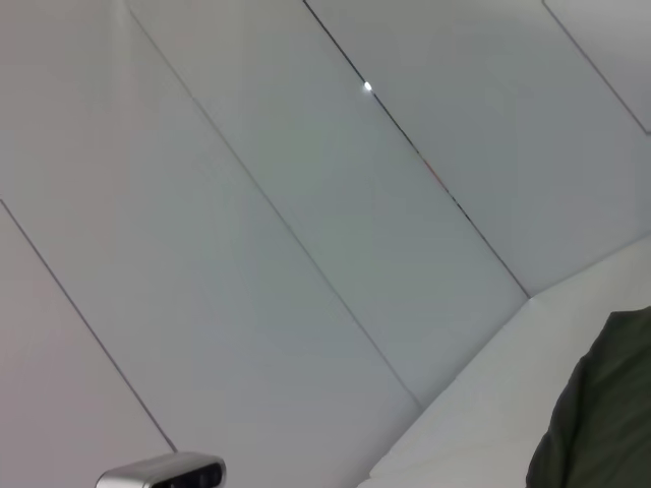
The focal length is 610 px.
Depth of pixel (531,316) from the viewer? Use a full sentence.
The distance from the camera to pixel (531,316) is 1137 mm.
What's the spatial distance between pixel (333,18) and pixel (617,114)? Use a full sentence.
In the real scene, pixel (333,18) and pixel (617,114) are separated by 627 mm, point to point.
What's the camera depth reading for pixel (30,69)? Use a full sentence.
Measured from the camera, pixel (30,69) is 1016 mm away.
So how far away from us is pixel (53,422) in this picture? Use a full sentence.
Judging by eye, pixel (53,422) is 812 mm from the camera.
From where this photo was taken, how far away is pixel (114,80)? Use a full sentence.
Measured from the camera, pixel (114,80) is 1082 mm away.
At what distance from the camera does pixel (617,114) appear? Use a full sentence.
The range from the camera to pixel (617,114) is 1025 mm.
